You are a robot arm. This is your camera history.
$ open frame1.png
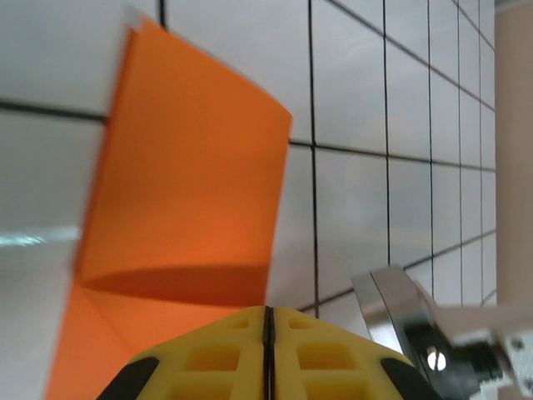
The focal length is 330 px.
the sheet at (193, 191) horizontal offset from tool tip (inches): left: 1.3
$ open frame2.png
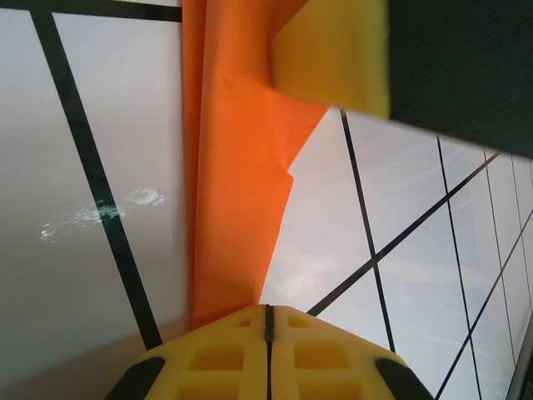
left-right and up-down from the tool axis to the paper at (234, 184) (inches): left: 0.4, up: 1.4
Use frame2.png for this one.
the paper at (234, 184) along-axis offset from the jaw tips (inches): 0.6
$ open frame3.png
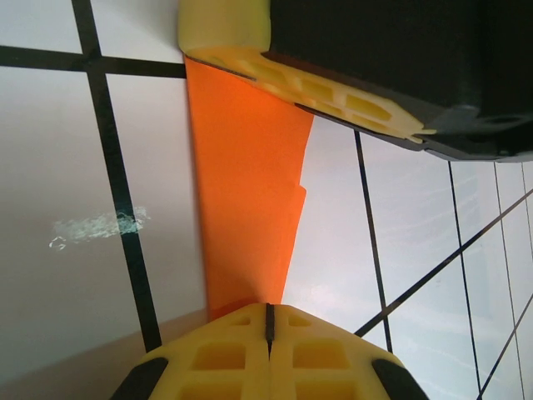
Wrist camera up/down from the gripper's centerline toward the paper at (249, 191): up
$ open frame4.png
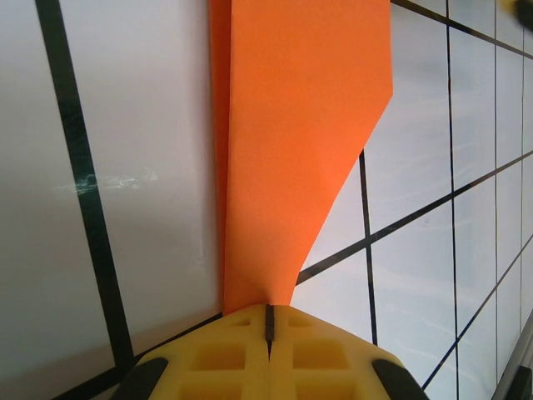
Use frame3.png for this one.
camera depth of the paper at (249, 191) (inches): 3.9
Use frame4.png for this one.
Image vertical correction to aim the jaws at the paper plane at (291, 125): up
